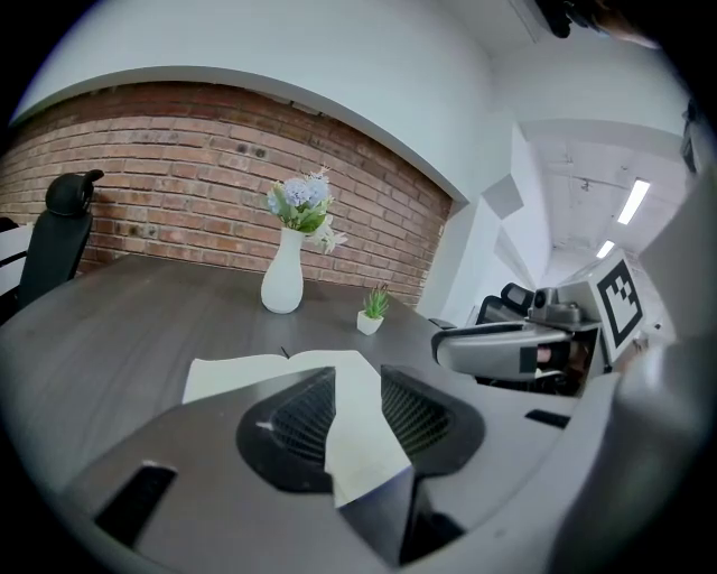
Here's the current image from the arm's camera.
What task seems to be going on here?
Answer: A gripper seems to be picking up or handling a white sheet of paper or cloth on a table.
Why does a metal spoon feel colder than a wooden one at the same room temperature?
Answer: Metal conducts heat away from your hand faster than wood does.
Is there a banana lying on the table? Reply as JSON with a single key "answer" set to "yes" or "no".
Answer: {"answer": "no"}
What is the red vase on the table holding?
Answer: The vase is white; it holds flowers.
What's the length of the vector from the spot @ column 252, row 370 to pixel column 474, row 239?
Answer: 47.0 inches
